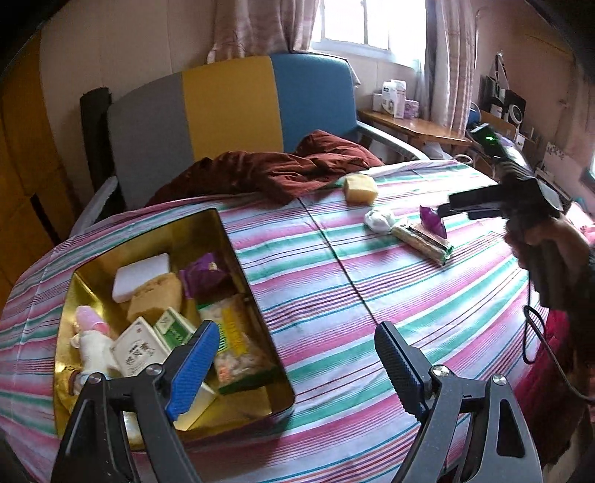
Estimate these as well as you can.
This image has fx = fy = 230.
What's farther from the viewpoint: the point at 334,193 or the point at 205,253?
The point at 334,193.
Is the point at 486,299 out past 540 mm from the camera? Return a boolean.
False
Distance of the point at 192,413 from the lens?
152 mm.
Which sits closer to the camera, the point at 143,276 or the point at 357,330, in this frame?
The point at 357,330.
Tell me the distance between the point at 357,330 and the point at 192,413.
186 mm.
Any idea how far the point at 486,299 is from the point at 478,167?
1928 mm.
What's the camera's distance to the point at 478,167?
1385 mm.
